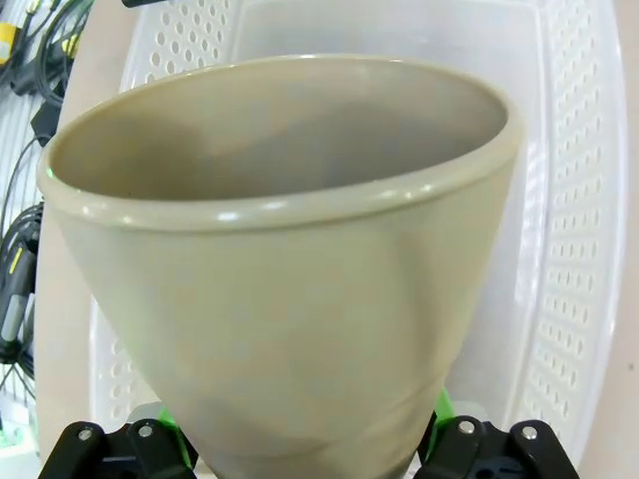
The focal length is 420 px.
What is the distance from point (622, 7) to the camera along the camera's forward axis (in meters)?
0.188

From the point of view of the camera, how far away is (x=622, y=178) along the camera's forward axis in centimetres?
11.4

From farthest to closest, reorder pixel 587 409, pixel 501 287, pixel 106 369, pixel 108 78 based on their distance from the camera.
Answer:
pixel 108 78 > pixel 501 287 > pixel 106 369 > pixel 587 409

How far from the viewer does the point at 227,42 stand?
0.239 metres

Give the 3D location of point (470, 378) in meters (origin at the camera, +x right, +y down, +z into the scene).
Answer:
(0.077, 0.071, 0.198)

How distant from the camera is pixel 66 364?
0.268m

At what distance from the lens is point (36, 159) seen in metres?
0.496

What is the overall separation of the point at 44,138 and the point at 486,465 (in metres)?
0.602

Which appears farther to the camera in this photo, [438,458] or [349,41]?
[349,41]

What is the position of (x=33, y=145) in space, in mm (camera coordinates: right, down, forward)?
(-414, -138, 501)

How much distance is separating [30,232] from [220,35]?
0.368 meters

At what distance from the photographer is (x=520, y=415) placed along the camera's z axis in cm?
18.7

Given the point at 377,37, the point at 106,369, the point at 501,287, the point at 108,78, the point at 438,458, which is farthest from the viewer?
the point at 108,78

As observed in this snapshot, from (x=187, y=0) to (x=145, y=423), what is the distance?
201 mm

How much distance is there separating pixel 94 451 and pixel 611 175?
0.176m

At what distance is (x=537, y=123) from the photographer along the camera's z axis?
201 mm

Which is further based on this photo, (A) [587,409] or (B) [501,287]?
(B) [501,287]

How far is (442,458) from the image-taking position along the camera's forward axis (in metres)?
0.084

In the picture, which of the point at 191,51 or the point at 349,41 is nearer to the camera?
the point at 191,51

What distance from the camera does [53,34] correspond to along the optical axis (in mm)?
470

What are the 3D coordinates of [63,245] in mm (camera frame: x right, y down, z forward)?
(-195, 4, 279)

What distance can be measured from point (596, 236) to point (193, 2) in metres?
0.221

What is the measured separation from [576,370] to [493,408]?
0.075 meters
